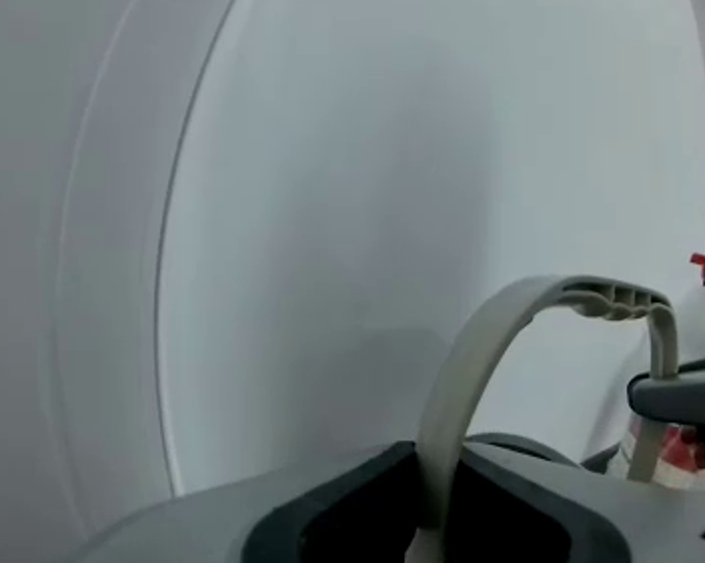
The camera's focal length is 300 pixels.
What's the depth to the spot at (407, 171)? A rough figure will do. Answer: 24 cm
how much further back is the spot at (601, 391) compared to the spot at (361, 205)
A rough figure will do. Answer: 13 cm
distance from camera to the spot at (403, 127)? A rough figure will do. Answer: 23 cm
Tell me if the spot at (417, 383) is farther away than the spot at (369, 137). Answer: Yes
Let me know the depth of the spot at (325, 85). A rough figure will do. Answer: 21 cm
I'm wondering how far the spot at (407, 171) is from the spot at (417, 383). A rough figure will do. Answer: 19 cm
